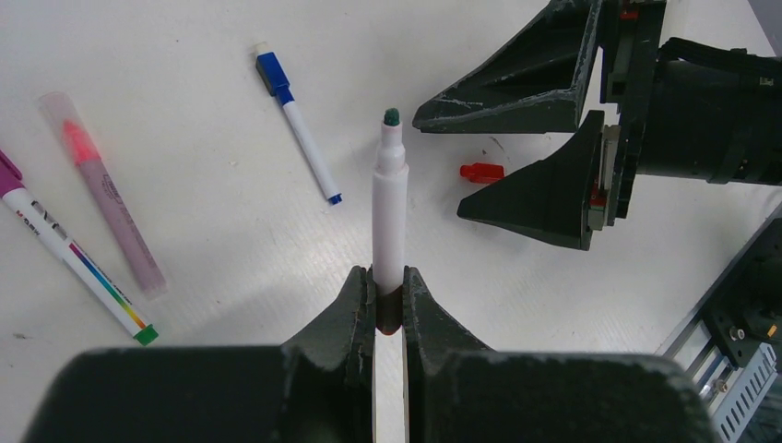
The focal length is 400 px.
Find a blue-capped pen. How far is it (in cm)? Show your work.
Pixel: (267, 64)
Opposite edges: (257, 45), (339, 202)
Size in the image = sqrt((339 - 257)**2 + (202 - 45)**2) = 177 px
Actual size ~ 11.5 cm
Distance from the camera = focal length * actual size / size in the image = 400 * 11.5 / 177 = 26.0 cm
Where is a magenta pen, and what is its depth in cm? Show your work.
Pixel: (58, 105)
Opposite edges: (51, 93), (157, 296)
Size in the image = sqrt((157 - 51)**2 + (296 - 93)**2) = 229 px
Actual size ~ 11.9 cm
Distance from the camera = focal length * actual size / size in the image = 400 * 11.9 / 229 = 20.8 cm
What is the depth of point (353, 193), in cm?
27.0
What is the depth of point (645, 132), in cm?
19.0
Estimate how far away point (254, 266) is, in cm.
23.9
